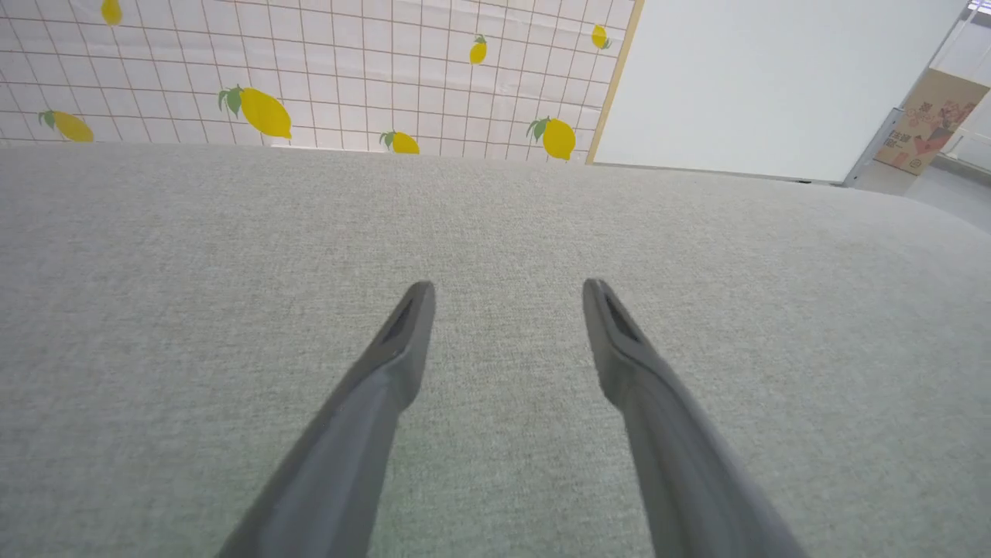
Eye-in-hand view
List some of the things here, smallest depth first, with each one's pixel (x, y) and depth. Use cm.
lemon print curtain: [512, 80]; 73.4 cm
white board: [773, 87]; 105.6 cm

